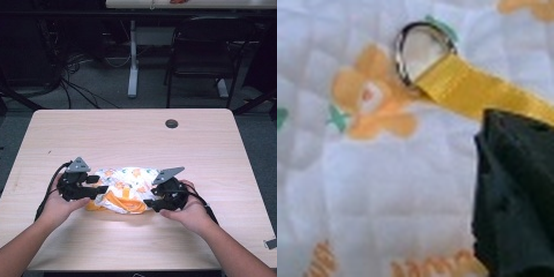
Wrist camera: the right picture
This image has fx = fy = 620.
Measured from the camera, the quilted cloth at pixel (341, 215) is 14.6 centimetres away.
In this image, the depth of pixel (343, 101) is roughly 15.9 centimetres.
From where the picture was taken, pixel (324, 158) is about 15.1 centimetres away.
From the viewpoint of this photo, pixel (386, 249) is 14.5 centimetres away.
